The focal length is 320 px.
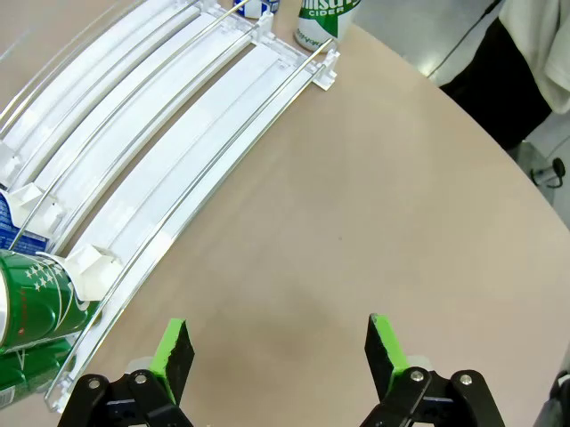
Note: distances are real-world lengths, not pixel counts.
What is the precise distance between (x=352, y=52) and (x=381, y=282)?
0.239 m

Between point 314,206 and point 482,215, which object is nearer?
point 314,206

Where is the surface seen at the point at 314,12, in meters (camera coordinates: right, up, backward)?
(0.025, 0.185, -0.247)

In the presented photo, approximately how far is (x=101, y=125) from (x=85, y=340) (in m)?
0.181

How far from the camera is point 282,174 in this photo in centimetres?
27.1

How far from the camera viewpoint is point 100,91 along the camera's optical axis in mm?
253

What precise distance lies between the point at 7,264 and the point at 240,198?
183 mm

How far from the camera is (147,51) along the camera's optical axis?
10.62 inches

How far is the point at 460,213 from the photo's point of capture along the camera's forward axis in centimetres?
29.6

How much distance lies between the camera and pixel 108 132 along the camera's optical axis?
24.7 centimetres

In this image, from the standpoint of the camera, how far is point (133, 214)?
23.7 centimetres

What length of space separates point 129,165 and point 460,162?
1.057 feet

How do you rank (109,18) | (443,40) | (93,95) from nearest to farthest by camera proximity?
(93,95), (109,18), (443,40)

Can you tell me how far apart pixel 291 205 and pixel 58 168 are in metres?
0.210

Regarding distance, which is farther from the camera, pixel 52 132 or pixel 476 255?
pixel 476 255

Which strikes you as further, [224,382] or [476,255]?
[476,255]

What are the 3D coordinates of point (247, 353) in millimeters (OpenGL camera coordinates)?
(-31, -103, -238)

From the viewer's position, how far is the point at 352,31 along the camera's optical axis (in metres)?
0.318

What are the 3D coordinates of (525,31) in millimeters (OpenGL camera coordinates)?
(424, 337, -387)

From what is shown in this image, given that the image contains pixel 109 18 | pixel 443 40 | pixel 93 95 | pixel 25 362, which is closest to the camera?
pixel 25 362

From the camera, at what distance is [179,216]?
24.4cm

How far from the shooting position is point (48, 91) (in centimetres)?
24.4

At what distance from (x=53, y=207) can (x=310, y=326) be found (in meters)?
0.236
